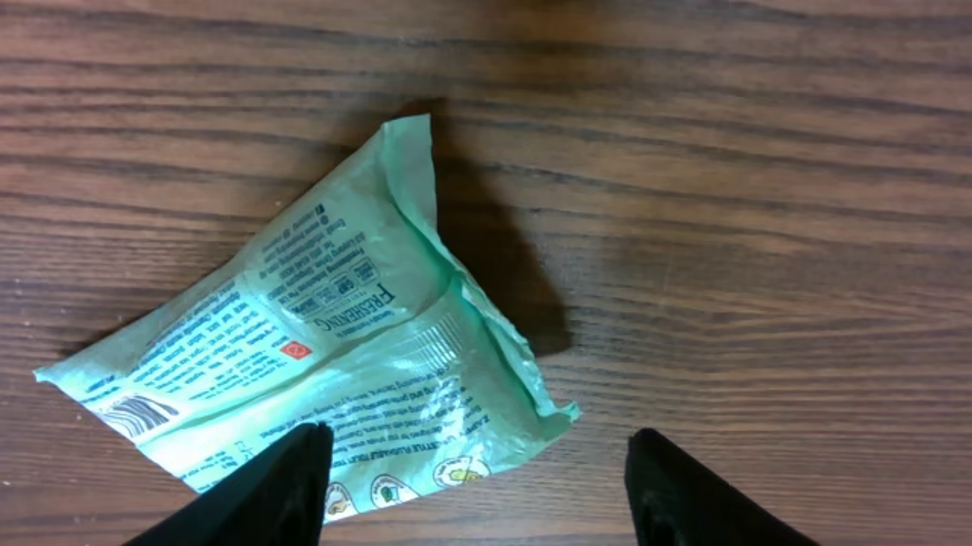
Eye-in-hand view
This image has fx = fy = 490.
Looking at this shot, is the barcode on the right side of the fingertips? (yes/no)
Answer:
No
Going by the photo, to move the teal packet to where the barcode is, would you go right or left?
Answer:
left
In image coordinates, must the teal packet move up or down to reach the barcode?
Answer:
down
